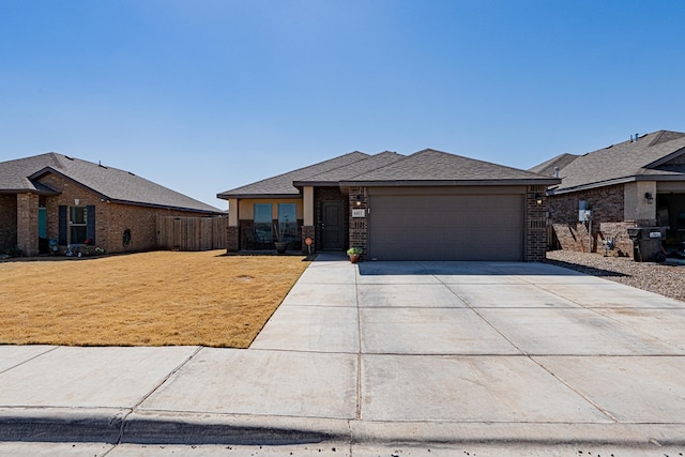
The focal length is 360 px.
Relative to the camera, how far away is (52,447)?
8.74ft

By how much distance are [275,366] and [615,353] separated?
395 cm

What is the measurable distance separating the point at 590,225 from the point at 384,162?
9.20 metres

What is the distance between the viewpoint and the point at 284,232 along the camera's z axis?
645 inches

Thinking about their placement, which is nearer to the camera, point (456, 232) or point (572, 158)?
point (456, 232)

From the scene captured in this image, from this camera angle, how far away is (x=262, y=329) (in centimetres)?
506

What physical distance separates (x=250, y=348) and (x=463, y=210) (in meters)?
9.41

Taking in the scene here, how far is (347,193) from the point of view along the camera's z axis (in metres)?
14.7

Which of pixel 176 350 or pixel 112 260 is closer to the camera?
pixel 176 350

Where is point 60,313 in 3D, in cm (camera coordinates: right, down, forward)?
(-465, 139, 586)

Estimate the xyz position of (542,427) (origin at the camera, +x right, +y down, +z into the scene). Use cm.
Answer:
(154, 153, 274)

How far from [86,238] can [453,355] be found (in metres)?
17.8

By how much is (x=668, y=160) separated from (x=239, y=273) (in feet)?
50.7

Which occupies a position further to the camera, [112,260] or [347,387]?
[112,260]

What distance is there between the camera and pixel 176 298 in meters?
6.97

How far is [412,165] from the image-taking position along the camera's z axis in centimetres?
1305

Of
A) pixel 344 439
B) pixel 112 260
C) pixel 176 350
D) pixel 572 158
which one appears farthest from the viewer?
pixel 572 158

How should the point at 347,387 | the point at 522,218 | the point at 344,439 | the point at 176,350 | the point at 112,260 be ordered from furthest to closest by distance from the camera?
the point at 112,260 > the point at 522,218 > the point at 176,350 > the point at 347,387 > the point at 344,439

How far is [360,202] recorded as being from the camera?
12.0 metres

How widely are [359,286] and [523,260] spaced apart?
6.78 metres

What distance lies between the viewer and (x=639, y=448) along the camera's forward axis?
2.58 meters

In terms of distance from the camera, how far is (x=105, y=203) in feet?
53.0

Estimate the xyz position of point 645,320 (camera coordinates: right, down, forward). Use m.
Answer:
(4.67, 1.42, 5.46)
